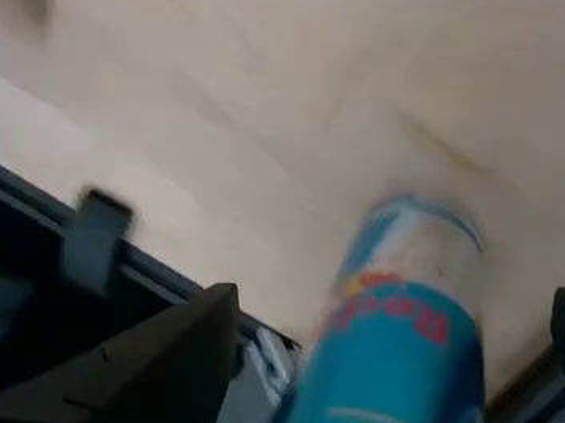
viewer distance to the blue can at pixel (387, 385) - 129 millimeters
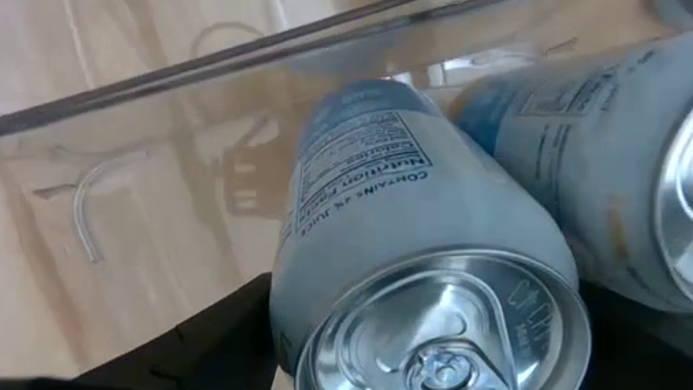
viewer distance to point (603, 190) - 81 millimeters
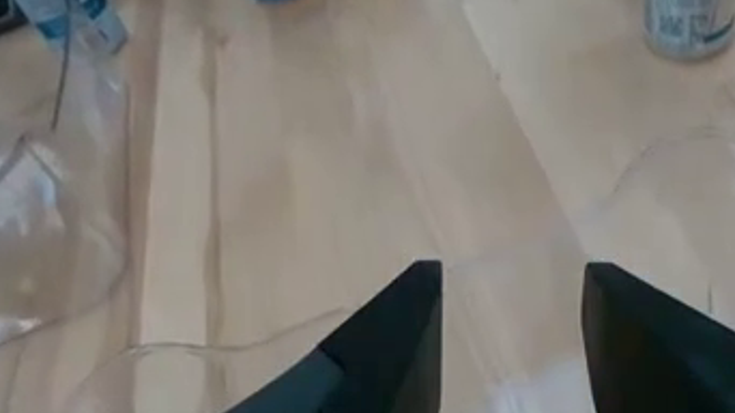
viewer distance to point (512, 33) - 454 millimeters
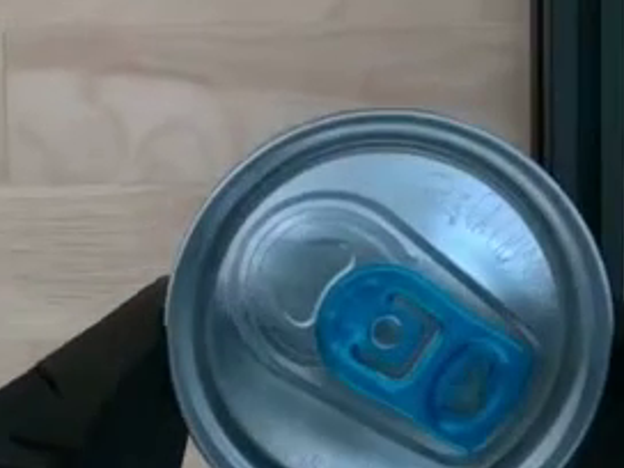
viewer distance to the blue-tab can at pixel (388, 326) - 84 millimeters
